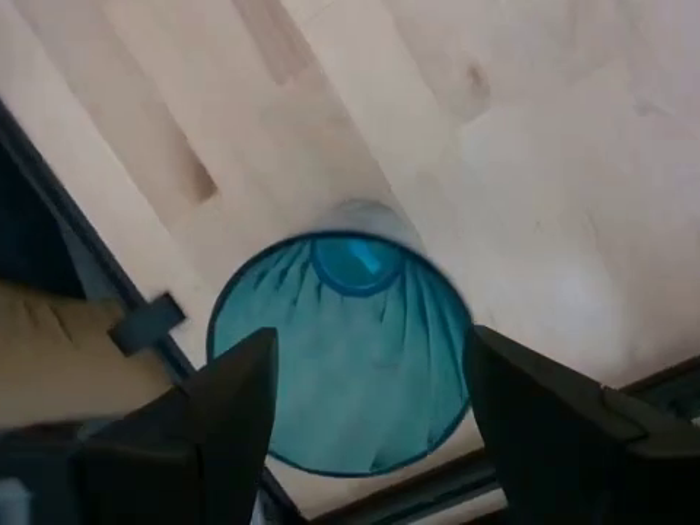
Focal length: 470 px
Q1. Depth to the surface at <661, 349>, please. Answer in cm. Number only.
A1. 30.9

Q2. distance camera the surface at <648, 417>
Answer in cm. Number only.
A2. 6.6

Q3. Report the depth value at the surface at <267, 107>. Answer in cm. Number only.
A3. 28.1

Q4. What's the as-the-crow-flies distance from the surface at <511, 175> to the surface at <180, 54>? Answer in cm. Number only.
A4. 21.0

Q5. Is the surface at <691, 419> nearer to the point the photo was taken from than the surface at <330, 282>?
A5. No

